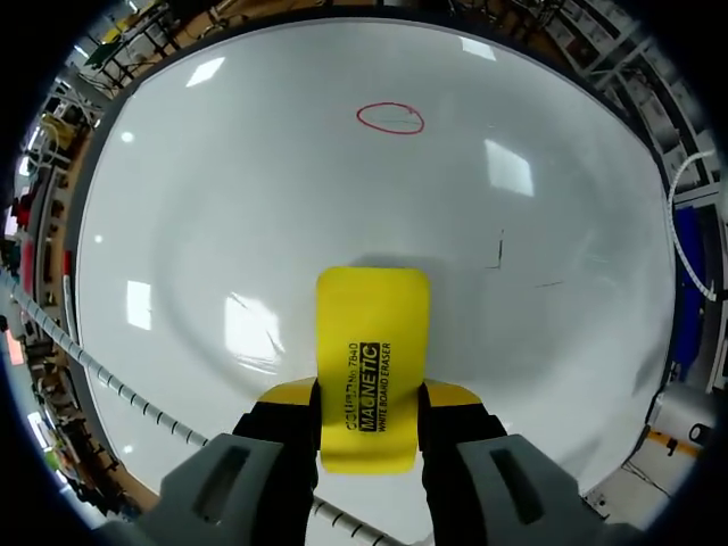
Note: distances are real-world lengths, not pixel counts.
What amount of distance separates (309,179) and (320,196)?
13mm

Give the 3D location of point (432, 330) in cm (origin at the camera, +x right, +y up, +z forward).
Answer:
(3.5, -2.9, 12.6)

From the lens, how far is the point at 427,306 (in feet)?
0.314

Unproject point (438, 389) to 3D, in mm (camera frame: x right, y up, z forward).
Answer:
(28, -46, 88)

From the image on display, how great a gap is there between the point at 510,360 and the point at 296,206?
0.523ft

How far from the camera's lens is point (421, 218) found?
0.418 ft

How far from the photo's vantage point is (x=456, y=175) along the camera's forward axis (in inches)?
5.06

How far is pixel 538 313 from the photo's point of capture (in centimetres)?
12.7

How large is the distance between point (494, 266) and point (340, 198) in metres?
0.097

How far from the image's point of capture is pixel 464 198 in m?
0.128

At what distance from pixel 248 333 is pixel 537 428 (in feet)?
0.719

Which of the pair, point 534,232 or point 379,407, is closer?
point 379,407

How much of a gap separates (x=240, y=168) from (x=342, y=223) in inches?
3.15

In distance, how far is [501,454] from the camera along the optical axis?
1.74 inches

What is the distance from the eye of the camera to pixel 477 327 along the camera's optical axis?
127mm

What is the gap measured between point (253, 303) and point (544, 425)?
231 mm

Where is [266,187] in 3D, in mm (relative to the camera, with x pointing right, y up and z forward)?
(-62, 55, 127)

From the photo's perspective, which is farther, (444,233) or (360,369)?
(444,233)

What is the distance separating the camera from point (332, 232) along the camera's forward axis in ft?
0.416

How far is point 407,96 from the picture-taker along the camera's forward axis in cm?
13.0

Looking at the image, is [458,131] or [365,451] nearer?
[365,451]
